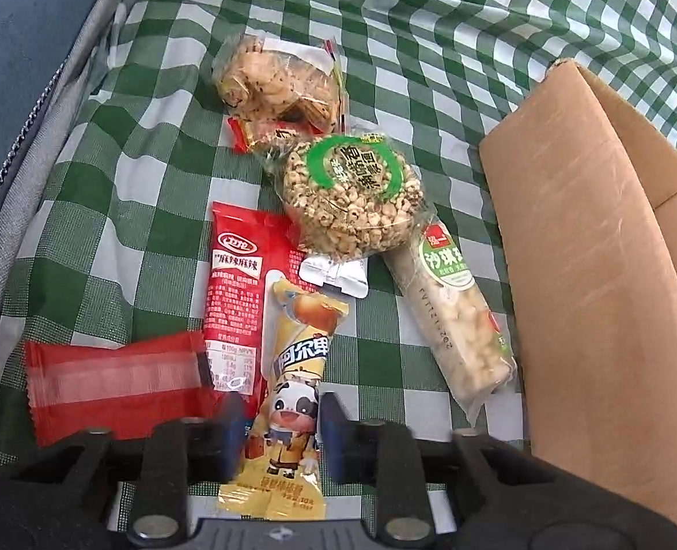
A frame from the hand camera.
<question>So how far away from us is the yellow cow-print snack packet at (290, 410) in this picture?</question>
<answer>Maybe 136 mm.</answer>
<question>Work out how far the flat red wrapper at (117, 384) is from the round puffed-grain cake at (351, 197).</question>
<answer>Roughly 150 mm in a straight line.</answer>
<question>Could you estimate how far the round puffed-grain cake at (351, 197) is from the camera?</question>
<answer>Around 229 mm.</answer>
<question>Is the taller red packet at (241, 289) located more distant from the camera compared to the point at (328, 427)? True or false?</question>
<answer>true</answer>
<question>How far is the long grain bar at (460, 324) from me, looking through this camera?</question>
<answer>Close to 238 mm.</answer>
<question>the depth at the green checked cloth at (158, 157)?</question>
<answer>That's 227 mm.</answer>
